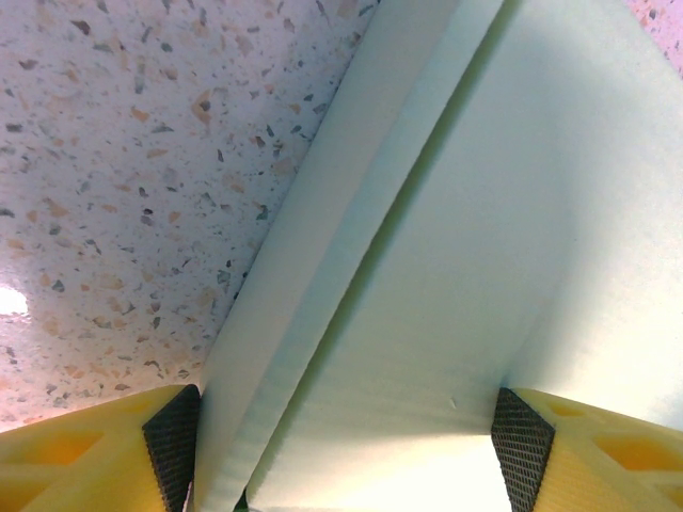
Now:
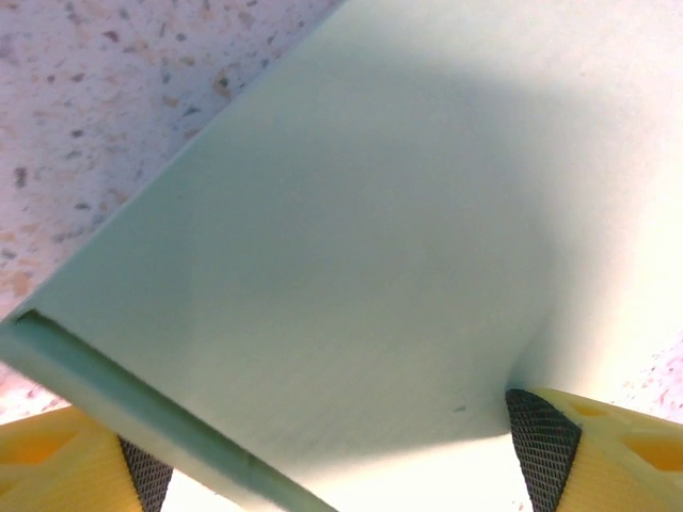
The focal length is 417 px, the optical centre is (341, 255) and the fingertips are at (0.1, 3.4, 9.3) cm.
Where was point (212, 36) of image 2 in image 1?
[202, 54]
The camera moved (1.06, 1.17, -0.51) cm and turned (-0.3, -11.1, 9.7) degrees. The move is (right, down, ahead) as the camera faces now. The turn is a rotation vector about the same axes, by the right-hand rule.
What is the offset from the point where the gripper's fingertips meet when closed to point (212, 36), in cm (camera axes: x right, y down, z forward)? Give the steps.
In image 1: (202, 54)
Lens distortion: small
Corrected for the turn = (202, 54) rotated by (0.3, 11.1, -9.7) degrees = (257, 80)
Disparity in x = 257 − 212 = 45 px
Pixels from centre = 257 − 341 = -84 px
Depth = (focal length × move right − pixels from centre × move ahead) ÷ disparity = (417 × 1.06 − (-84) × (-0.51)) ÷ 45 = (442.02 − 42.84) ÷ 45 = 399.18 ÷ 45 = 8.9 cm
Right of the camera = (x − centre x) × depth ÷ focal length = (212 − 341) × 8.9 ÷ 417 = -2.8 cm
Down from the camera = (y − centre y) × depth ÷ focal length = (36 − 255) × 8.9 ÷ 417 = -4.7 cm
Offset = (right, down, depth) − fingertips = (-2.8, -4.7, 8.9) − (0.1, 3.4, 9.3) = (-2.9, -8.1, -0.4) cm
Between the fingers? no
